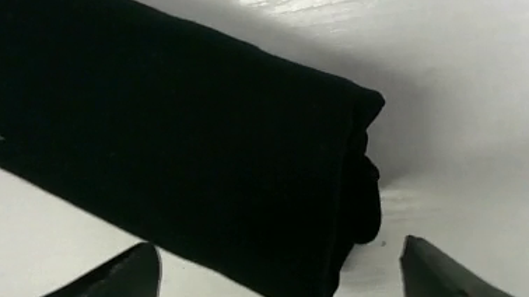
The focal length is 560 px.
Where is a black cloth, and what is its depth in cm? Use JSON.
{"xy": [220, 150], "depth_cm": 17.9}
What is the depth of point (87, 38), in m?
0.19
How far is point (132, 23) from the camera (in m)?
0.19
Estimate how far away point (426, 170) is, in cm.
20.8
